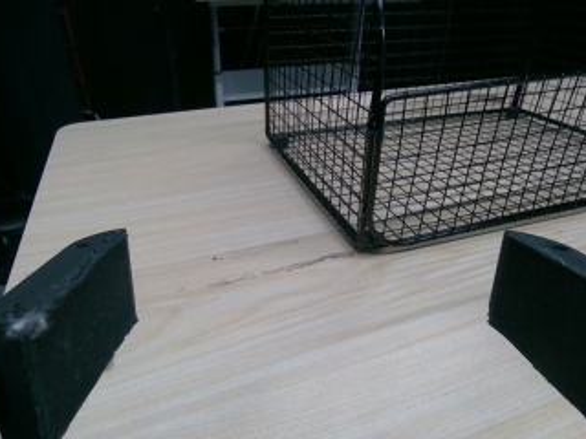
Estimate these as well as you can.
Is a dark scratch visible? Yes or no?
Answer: yes
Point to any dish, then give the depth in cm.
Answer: I'd need a view that shows the dish, and this one doesn't.
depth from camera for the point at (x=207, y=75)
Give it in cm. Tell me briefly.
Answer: Maybe 202.9 cm.
